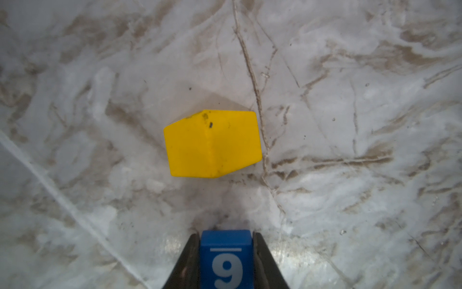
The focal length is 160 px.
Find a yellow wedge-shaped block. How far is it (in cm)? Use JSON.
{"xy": [212, 141], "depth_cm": 7.4}
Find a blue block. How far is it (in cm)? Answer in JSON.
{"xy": [227, 247], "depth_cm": 8.5}
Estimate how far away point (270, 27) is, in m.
0.10
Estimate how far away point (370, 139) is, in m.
0.10
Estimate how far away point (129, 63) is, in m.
0.10
